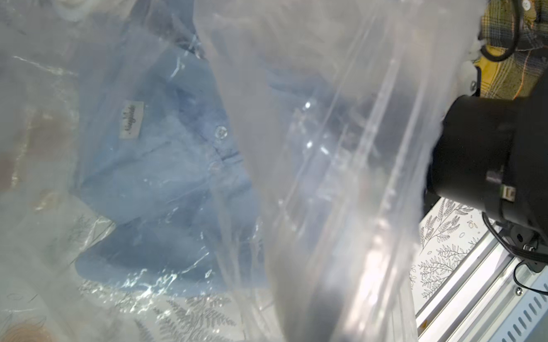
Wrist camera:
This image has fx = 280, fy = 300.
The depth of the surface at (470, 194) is 0.122 meters.
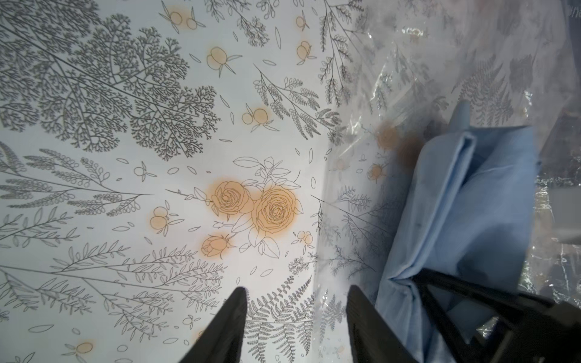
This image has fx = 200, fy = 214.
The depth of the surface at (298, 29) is 0.165 meters.
